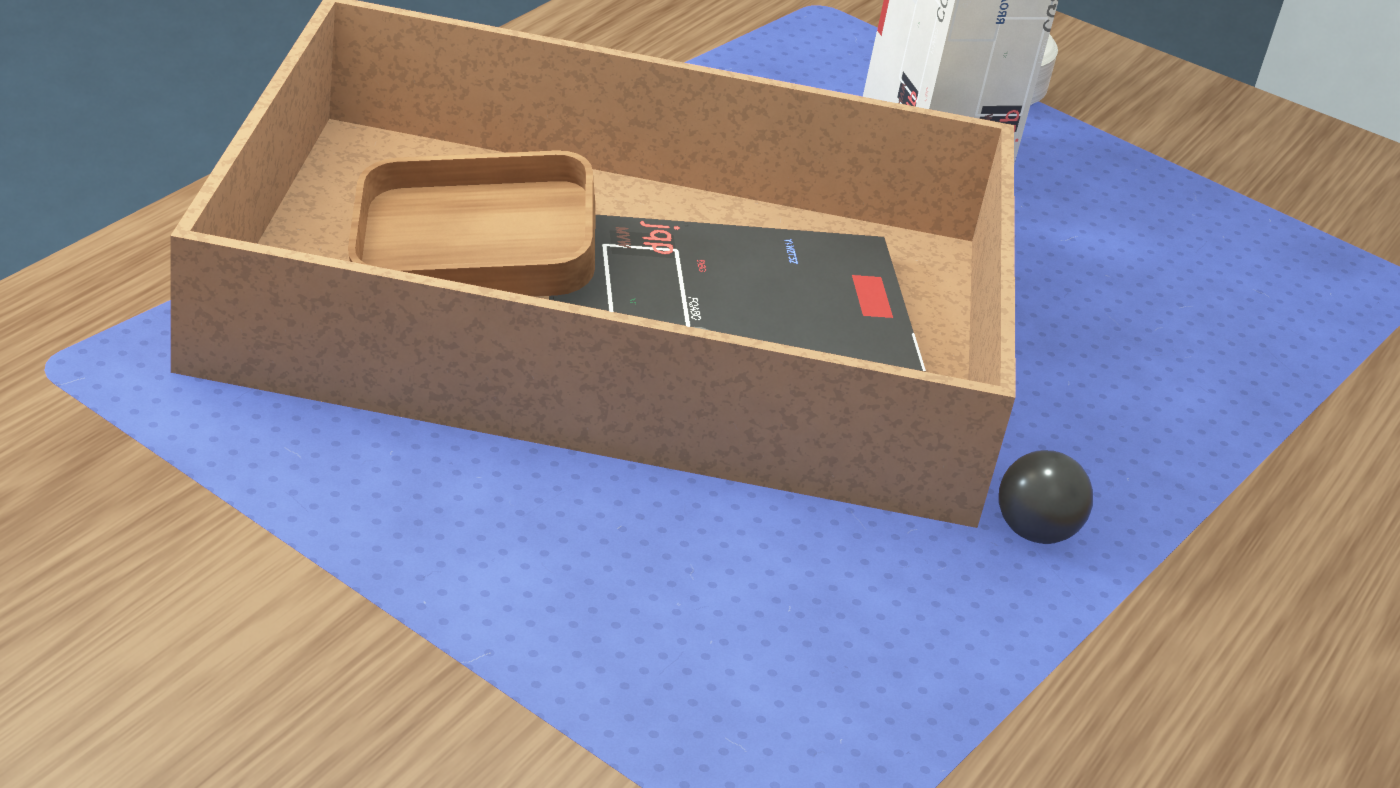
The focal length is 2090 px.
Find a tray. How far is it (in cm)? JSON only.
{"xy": [480, 219], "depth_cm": 107.2}
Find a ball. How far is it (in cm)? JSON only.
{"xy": [1045, 496], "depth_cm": 93.3}
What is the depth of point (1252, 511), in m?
1.006
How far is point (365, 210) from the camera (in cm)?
107.0
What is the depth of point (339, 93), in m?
1.163
